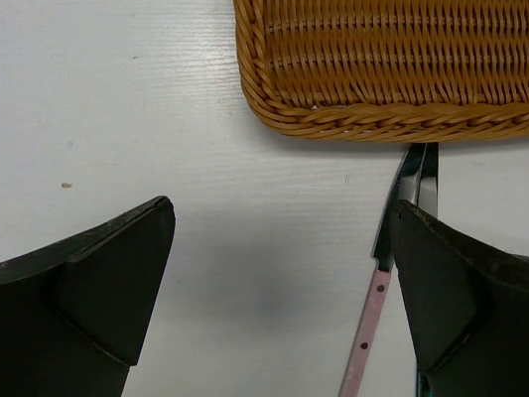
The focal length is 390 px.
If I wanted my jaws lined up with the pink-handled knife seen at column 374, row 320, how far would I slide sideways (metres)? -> right 0.066
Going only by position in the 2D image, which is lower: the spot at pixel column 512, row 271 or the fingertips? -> the spot at pixel column 512, row 271
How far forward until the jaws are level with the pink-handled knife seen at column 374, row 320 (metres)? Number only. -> 0.013
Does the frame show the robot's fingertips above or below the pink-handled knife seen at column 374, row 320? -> above
